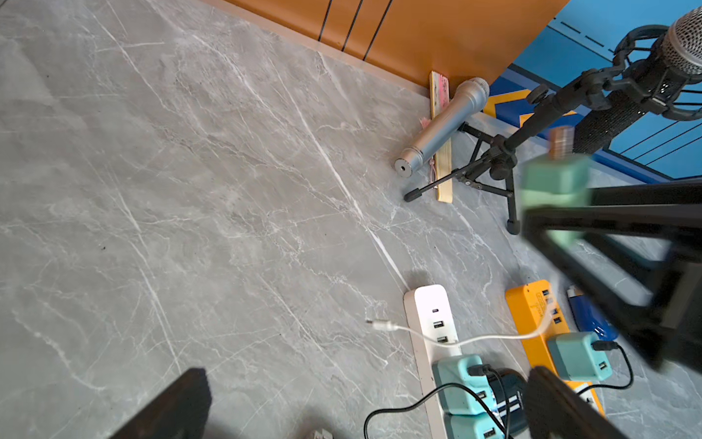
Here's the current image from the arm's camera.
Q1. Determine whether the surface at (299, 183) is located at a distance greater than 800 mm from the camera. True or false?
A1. false

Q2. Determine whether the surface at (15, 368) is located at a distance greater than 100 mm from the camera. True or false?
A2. true

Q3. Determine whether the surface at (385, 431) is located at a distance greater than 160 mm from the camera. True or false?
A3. true

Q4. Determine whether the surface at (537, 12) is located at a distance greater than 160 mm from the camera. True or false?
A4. true

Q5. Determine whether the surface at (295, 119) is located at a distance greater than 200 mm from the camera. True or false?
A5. true

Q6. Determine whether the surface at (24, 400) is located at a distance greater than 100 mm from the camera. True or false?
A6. true

